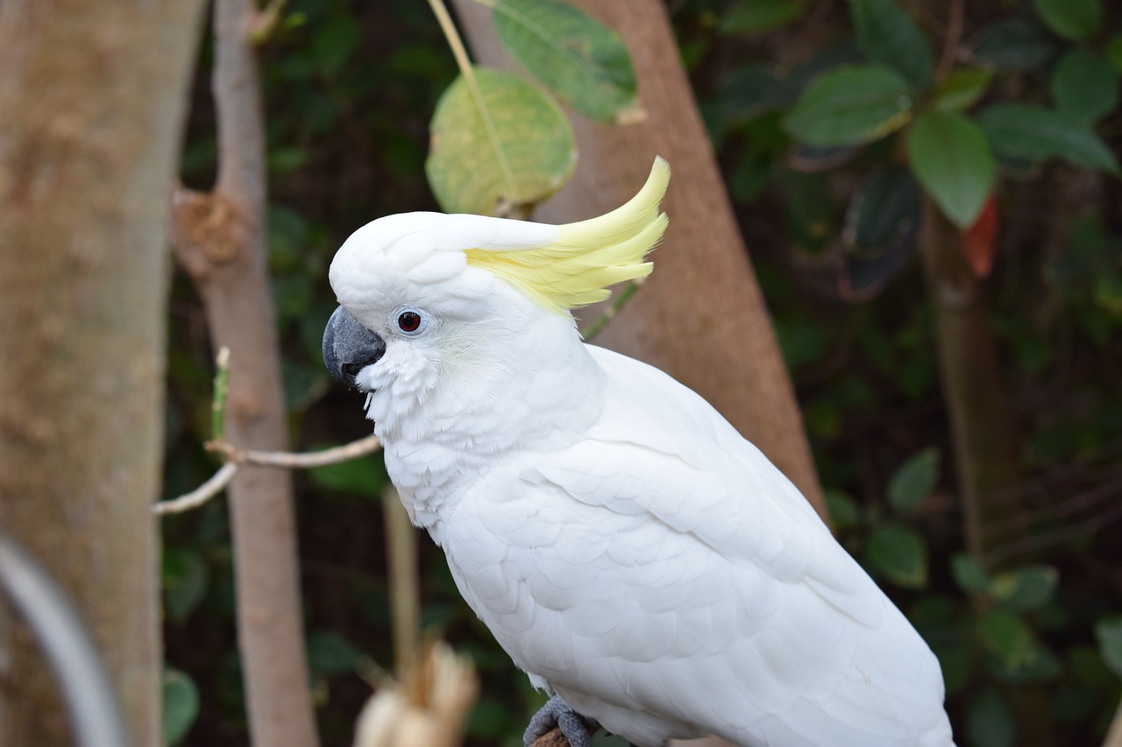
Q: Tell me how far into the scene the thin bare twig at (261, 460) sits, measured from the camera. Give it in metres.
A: 0.710 metres
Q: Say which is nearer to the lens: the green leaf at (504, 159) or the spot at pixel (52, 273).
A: the spot at pixel (52, 273)
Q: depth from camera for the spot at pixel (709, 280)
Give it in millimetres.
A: 832 millimetres
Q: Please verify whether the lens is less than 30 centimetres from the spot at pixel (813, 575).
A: no
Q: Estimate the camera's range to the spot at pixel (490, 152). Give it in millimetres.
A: 708 millimetres
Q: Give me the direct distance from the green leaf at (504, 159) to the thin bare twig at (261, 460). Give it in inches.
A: 6.7 inches
